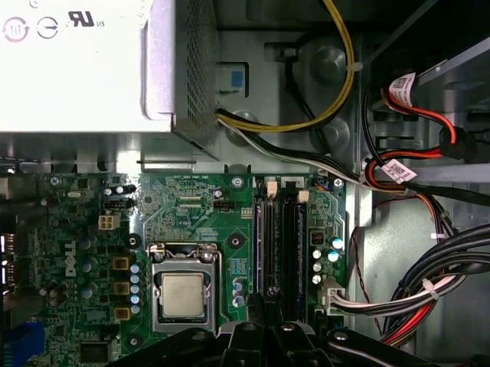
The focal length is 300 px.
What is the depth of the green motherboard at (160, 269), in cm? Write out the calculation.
Actual size ~ 23.7 cm
Endpoints: (22, 270), (344, 268)
Size in pixels = sqrt((344 - 22)**2 + (270 - 268)**2) = 322 px
Depth = focal length * actual size / size in pixels = 300 * 23.7 / 322 = 22.1 cm
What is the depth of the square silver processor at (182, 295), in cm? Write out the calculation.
Actual size ~ 3.2 cm
Endpoints: (182, 273), (182, 316)
Size in pixels = 316 - 273 = 43 px
Depth = focal length * actual size / size in pixels = 300 * 3.2 / 43 = 22.3 cm
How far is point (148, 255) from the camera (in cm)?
21.8
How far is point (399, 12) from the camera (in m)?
0.19
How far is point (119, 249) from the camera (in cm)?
22.1
